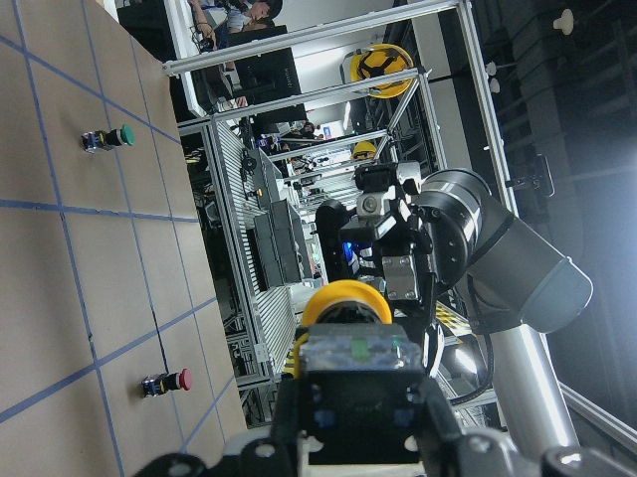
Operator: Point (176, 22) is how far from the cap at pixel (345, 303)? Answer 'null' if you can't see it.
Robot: roughly 2270 millimeters
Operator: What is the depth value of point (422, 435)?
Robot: roughly 135 millimeters
